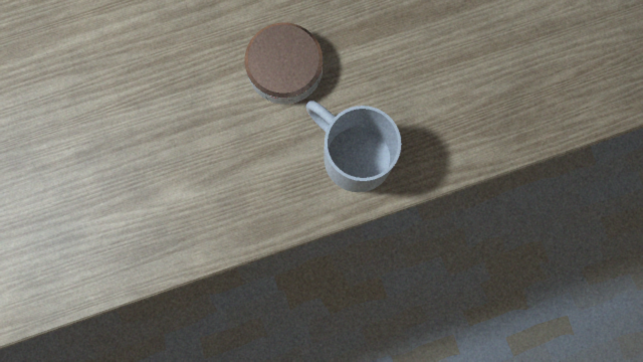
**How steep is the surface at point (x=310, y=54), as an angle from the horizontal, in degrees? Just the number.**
0

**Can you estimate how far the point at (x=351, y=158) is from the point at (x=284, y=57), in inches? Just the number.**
5.2

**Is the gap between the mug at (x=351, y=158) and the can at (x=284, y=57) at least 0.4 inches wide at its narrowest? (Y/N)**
Y.

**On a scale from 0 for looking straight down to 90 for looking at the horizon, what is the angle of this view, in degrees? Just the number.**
9

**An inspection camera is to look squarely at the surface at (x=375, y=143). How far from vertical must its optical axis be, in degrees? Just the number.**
0

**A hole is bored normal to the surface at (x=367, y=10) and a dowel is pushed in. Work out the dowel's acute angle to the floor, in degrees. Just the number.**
90

